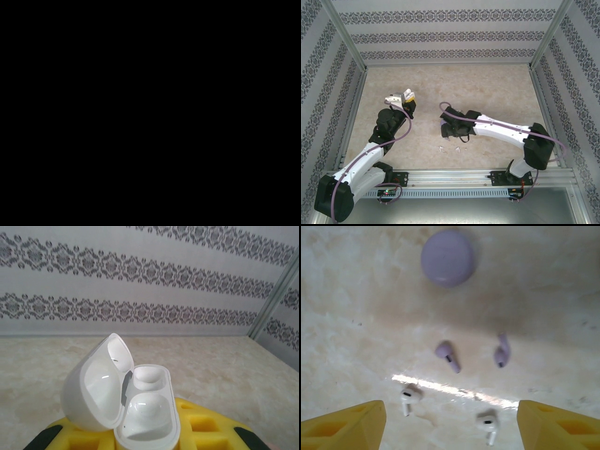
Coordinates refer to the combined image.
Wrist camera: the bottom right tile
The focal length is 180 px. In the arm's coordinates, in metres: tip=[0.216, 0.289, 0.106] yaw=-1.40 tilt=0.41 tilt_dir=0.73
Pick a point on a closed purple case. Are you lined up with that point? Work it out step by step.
Closed purple case: at (448, 257)
Where the gripper would land: (472, 364)
Gap right in the picture ≈ -0.018 m
Gap up in the picture ≈ 0.100 m
Picture right, in the arm's axes = (cos(yaw), sin(yaw)) = (cos(-1.40), sin(-1.40)) = (0.170, -0.985)
Picture up, in the arm's axes = (-sin(yaw), cos(yaw)) = (0.985, 0.170)
Move = gap right × picture right + gap up × picture up = -0.018 × (0.170, -0.985) + 0.100 × (0.985, 0.170) = (0.095, 0.035) m
Target = tip + move = (0.216, 0.289) + (0.095, 0.035) = (0.311, 0.324) m
Distance to move = √(0.095² + 0.035²) = 0.101 m
Lined up (within 0.02 m)? 0.101 ≥ 0.02, so no
